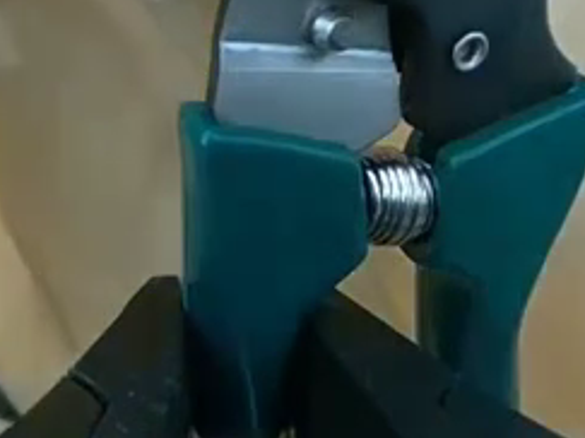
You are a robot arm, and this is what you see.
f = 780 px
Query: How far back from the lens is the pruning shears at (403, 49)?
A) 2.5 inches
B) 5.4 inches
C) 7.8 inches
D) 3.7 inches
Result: D) 3.7 inches
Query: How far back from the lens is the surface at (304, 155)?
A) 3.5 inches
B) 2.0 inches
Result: A) 3.5 inches
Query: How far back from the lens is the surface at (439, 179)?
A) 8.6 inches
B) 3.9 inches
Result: B) 3.9 inches
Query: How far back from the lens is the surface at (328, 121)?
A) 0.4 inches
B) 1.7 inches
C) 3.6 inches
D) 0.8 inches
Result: C) 3.6 inches
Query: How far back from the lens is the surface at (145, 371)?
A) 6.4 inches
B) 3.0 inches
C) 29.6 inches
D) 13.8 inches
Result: B) 3.0 inches
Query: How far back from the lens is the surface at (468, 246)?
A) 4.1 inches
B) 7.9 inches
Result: A) 4.1 inches
